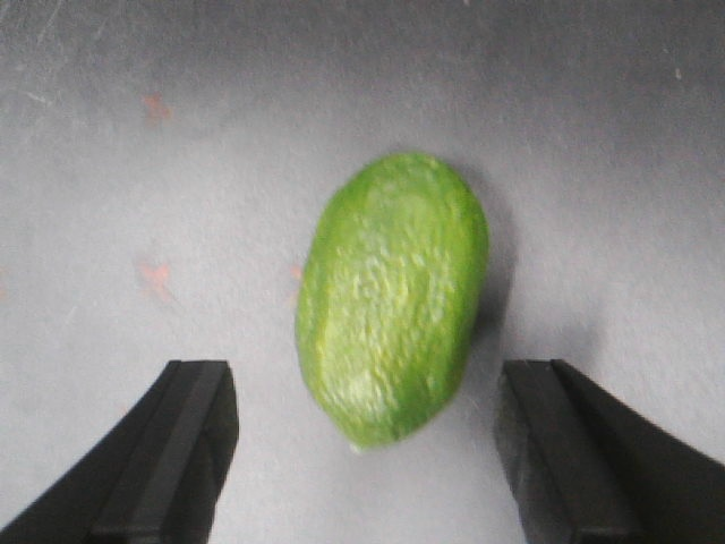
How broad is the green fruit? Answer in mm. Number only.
48
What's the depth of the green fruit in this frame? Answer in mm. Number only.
137
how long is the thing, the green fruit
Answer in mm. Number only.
81
